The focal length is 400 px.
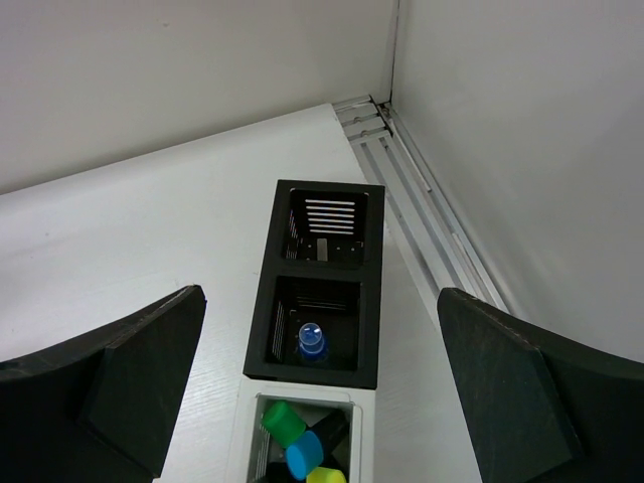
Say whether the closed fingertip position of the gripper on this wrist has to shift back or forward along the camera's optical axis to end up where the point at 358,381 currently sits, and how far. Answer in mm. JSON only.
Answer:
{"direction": "forward", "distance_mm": 156}

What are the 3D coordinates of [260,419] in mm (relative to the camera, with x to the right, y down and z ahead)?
(-47, 143, 314)

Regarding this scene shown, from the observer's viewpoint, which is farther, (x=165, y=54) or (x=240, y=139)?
(x=240, y=139)

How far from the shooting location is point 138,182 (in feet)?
1.841

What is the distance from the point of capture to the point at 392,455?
1.292 ft

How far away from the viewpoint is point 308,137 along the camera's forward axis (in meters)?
0.584

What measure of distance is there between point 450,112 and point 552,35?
185 mm

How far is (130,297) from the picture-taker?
48.4 centimetres

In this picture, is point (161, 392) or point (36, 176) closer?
point (161, 392)

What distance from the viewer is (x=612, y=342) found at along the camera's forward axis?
355 millimetres

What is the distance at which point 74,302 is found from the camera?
48.5 centimetres

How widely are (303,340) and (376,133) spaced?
40.3 centimetres

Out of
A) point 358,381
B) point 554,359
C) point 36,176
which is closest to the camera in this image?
point 554,359

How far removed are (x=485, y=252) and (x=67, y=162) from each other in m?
0.592

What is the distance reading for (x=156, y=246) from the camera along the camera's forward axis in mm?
514

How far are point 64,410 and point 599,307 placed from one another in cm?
41.8

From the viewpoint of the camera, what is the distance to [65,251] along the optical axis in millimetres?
518

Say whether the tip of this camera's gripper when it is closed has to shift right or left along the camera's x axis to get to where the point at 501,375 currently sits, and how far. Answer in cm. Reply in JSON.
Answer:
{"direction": "right", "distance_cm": 4.4}

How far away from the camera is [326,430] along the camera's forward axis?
330mm

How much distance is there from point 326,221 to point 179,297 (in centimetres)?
31.3

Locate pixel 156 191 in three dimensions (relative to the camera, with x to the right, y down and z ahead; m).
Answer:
(-0.227, -0.068, 0.553)

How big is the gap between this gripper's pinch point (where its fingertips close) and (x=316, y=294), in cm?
23.8

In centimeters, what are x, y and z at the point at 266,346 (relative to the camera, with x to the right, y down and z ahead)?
(-4.2, 8.7, 32.1)

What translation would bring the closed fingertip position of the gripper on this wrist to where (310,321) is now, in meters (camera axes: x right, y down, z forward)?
(-0.009, 0.069, 0.289)

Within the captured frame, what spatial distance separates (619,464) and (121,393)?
3.83 inches

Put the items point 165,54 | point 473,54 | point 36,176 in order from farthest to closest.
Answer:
point 36,176 > point 165,54 > point 473,54

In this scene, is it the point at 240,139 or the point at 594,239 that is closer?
the point at 594,239
